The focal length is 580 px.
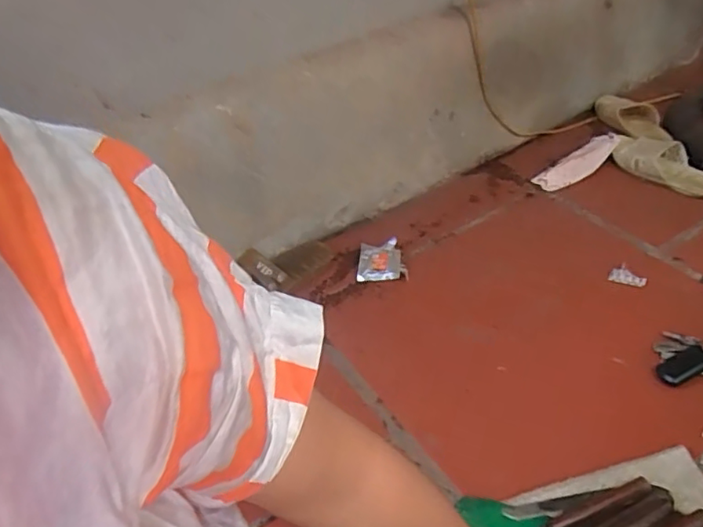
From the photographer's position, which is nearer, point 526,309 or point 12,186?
point 12,186

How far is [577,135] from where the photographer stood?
1183 millimetres

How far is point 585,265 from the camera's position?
877mm

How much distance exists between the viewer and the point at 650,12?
1.182 metres

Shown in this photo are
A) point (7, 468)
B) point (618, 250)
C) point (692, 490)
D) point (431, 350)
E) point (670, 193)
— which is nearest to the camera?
point (7, 468)

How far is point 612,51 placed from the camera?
1.180m

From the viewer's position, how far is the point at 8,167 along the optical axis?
0.164 meters

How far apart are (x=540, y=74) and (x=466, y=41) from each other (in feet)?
0.648

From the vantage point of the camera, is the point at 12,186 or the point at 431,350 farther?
the point at 431,350

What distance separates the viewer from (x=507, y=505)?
1.983 ft

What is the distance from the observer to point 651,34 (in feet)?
3.955

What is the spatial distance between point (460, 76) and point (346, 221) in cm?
33.9

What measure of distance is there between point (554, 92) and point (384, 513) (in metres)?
1.028

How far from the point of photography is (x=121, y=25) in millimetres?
836

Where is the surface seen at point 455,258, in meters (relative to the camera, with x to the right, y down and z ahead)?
(0.170, -0.008, 0.940)

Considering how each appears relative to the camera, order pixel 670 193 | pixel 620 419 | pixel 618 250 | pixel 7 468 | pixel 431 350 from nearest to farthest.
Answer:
pixel 7 468, pixel 620 419, pixel 431 350, pixel 618 250, pixel 670 193

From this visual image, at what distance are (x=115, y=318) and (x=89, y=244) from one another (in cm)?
2.3

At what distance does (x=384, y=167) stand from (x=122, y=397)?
88.6 centimetres

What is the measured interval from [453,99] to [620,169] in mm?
326

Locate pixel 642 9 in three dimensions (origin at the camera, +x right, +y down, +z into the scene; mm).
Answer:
(603, -526, 1170)

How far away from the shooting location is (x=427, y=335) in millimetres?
816

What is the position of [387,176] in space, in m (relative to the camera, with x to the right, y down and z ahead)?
(0.066, -0.155, 1.037)

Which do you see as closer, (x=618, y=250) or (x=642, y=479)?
(x=642, y=479)
